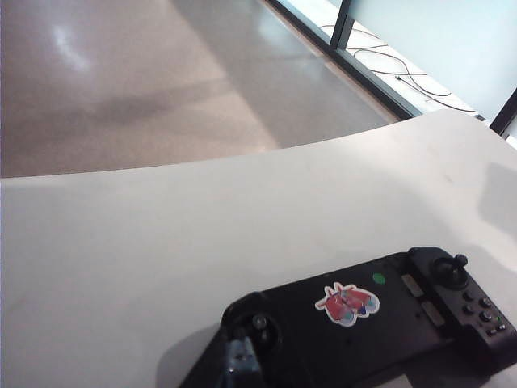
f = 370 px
From the image, the width of the red-and-white sticker is estimated at 3 centimetres.
